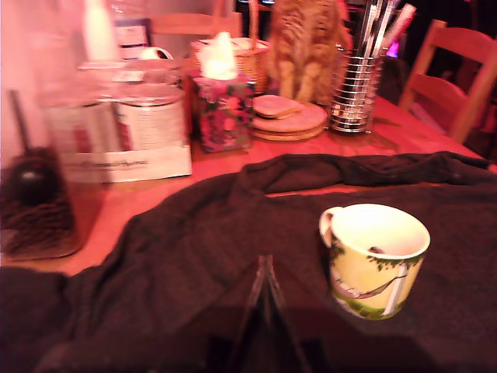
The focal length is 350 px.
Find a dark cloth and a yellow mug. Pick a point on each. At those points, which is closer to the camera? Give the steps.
Dark cloth: at (183, 252), depth ≈ 39.6 cm
Yellow mug: at (377, 242), depth ≈ 35.6 cm
Comparison: 35.6 < 39.6
Closer: yellow mug
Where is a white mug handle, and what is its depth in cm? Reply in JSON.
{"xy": [324, 221], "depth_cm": 38.0}
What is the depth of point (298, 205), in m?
0.480
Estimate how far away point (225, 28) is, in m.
1.116
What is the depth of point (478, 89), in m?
0.810
